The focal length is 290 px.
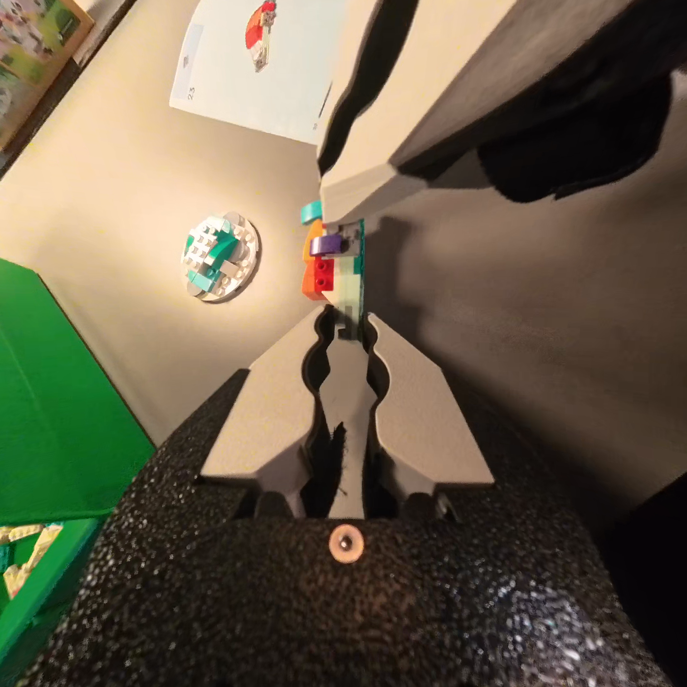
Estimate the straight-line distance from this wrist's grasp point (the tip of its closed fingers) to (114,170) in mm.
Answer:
280

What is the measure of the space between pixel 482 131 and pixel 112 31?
49.9 centimetres

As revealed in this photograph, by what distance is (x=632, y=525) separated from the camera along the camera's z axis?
10.6 cm

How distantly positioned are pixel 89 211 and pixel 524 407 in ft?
1.234

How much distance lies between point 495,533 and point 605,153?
79mm

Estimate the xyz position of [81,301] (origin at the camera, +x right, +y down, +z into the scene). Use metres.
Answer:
(-0.224, -0.036, 0.247)

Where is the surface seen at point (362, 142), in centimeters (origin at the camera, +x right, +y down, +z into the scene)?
(0.5, -5.7, 8.2)

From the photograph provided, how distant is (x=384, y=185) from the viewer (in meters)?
0.080

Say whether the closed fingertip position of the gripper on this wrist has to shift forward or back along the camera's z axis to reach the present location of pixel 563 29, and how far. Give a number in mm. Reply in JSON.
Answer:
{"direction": "back", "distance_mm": 114}

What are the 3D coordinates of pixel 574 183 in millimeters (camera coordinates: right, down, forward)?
(53, -37, 66)

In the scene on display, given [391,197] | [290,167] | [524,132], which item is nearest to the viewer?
[524,132]

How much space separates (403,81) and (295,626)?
0.105 m

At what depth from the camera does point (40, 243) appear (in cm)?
28.7

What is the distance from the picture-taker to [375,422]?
0.253 feet

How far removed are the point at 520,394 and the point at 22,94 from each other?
0.586 meters

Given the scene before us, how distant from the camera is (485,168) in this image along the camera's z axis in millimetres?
72

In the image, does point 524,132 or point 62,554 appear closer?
point 524,132

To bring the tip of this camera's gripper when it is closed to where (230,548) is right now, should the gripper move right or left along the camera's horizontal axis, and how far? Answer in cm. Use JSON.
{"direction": "left", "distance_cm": 1.9}

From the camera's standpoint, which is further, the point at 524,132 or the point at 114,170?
the point at 114,170

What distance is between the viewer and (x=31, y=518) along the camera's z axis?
0.355ft

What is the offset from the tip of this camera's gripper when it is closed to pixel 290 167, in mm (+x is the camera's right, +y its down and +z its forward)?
(-36, -104, 42)

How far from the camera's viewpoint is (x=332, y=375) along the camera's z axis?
157 mm

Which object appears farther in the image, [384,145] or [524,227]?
[524,227]

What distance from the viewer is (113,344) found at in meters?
0.223

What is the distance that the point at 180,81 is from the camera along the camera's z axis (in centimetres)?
24.6

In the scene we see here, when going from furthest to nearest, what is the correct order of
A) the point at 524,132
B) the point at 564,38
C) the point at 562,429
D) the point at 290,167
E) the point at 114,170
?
the point at 114,170, the point at 290,167, the point at 562,429, the point at 524,132, the point at 564,38

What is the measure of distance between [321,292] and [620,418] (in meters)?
0.134
